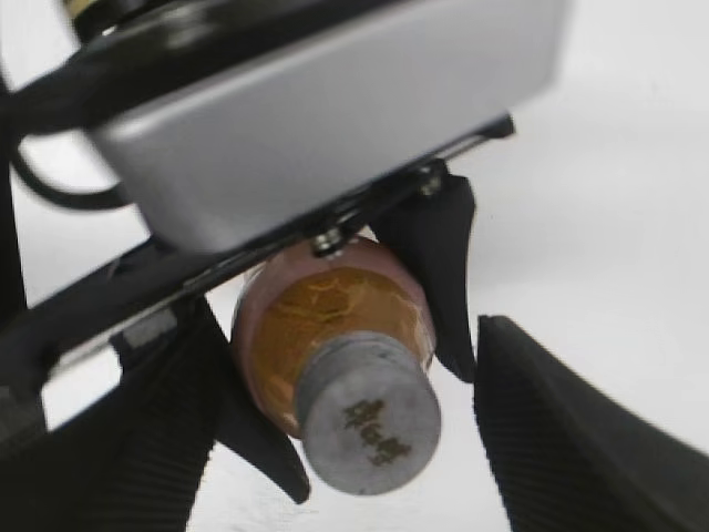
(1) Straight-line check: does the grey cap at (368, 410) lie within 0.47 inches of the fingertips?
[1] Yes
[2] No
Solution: 2
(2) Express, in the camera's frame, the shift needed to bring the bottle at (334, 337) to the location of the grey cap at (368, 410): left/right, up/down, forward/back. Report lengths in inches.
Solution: Right: 0.3 inches / down: 0.4 inches / back: 0.6 inches
